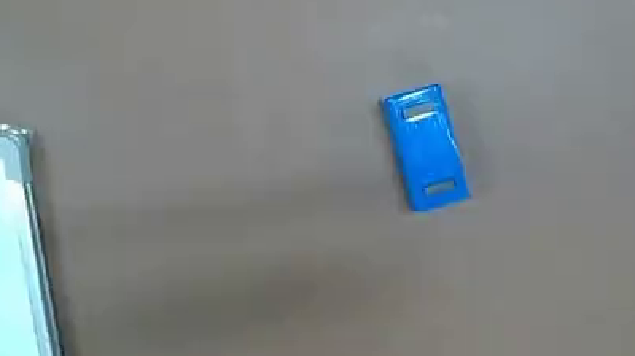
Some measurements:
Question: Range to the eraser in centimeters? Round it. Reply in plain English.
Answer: Somewhere near 55 cm.

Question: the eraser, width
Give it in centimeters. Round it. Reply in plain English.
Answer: The eraser: about 6 cm.

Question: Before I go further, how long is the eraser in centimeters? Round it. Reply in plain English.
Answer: Approximately 11 cm.

